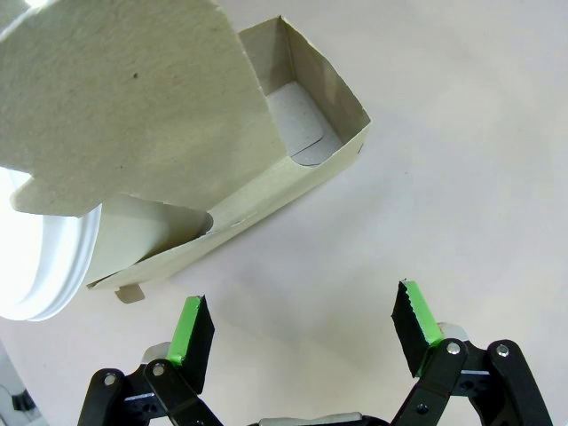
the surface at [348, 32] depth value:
0.245 meters.
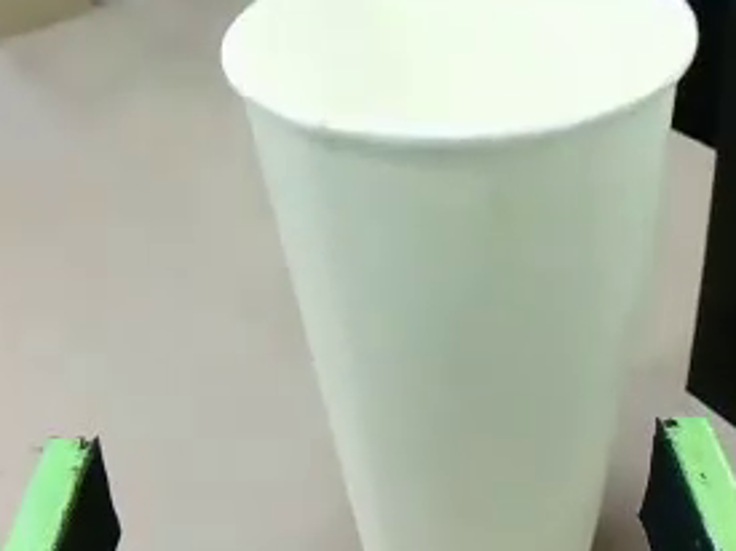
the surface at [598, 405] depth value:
0.197 meters.
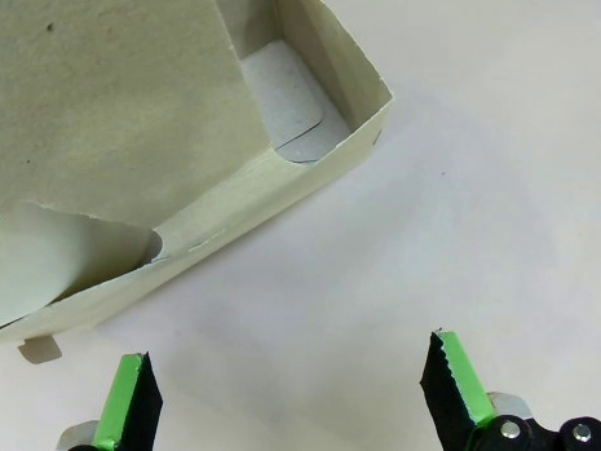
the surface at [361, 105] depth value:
0.198 meters.
